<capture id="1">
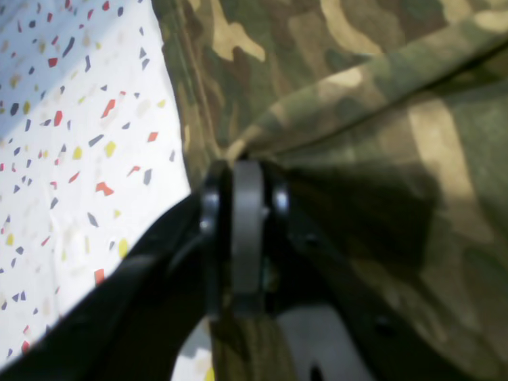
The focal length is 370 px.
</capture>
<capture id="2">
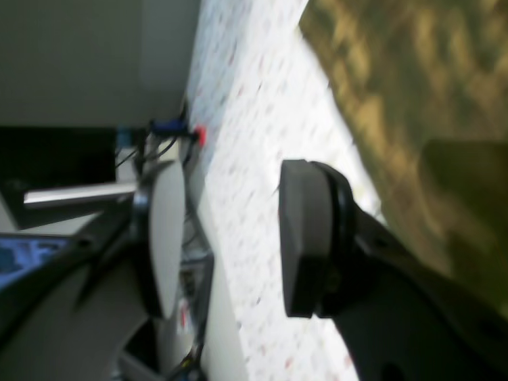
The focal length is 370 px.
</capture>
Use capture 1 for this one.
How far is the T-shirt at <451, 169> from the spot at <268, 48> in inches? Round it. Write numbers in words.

Four inches

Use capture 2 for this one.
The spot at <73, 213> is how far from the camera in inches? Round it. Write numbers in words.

Fifty inches

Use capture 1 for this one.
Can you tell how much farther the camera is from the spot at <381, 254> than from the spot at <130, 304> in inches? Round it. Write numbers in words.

Three inches

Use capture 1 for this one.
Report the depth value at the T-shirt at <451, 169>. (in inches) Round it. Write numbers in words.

Five inches

